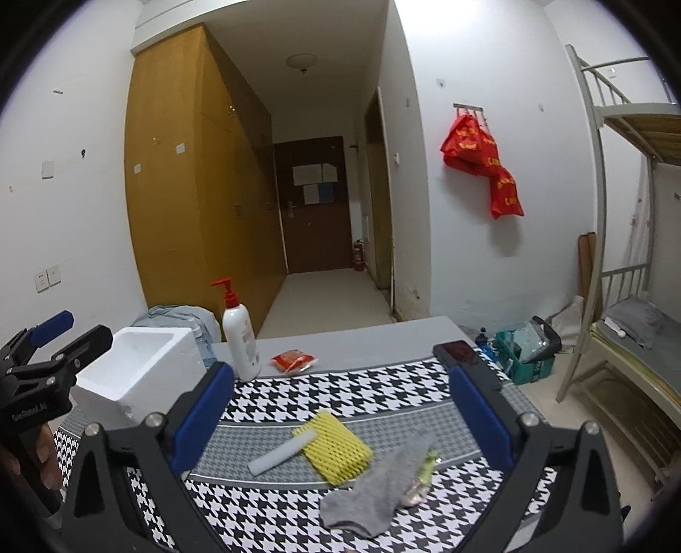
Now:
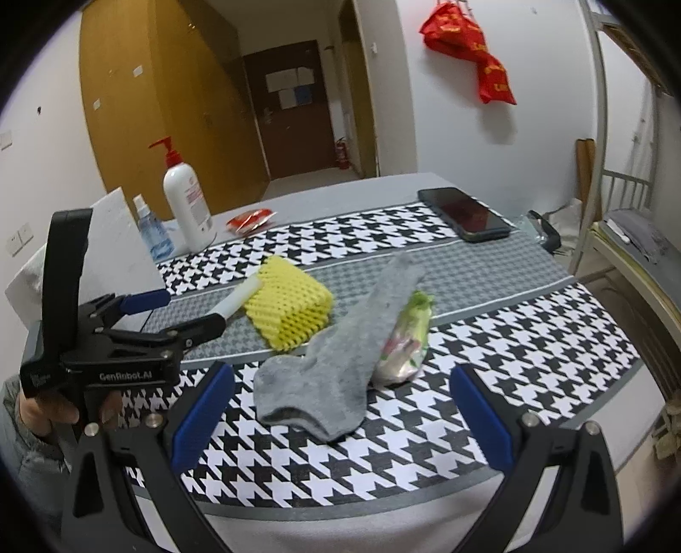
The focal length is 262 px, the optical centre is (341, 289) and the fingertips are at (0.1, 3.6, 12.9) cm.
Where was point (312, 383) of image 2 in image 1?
[360, 507]
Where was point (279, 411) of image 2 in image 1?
[340, 522]
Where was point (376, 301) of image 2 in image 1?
[401, 462]
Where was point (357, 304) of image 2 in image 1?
[385, 455]
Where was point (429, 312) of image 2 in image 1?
[433, 463]
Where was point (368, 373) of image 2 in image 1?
[395, 504]
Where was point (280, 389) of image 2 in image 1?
[339, 510]
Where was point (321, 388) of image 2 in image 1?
[365, 509]
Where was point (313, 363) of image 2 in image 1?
[358, 495]
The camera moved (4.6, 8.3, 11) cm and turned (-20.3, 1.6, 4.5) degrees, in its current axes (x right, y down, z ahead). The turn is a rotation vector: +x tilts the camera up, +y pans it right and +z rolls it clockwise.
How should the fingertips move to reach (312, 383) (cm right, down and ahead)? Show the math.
Same point in image 1: (360, 507)
Lens distortion: too large to triangulate
Depth by eye: about 15.8 cm
Right of the camera: about -1.8 cm
Down from the camera: about 6.0 cm
Offset = (right, down, depth) - fingertips = (-1.8, 6.0, 15.8) - (0.1, 3.6, 12.9) = (-1.9, 2.4, 2.9) cm
Is that point where the fingertips would close? no
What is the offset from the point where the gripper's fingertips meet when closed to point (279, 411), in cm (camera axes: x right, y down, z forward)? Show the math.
Same point in image 1: (340, 522)
Lens distortion: too large to triangulate
Depth by eye: about 14.7 cm
Right of the camera: about -3.8 cm
Down from the camera: about 7.6 cm
Offset = (right, down, depth) - fingertips = (-3.8, 7.6, 14.7) - (0.1, 3.6, 12.9) = (-3.9, 4.0, 1.8) cm
Is that point where the fingertips would close? no
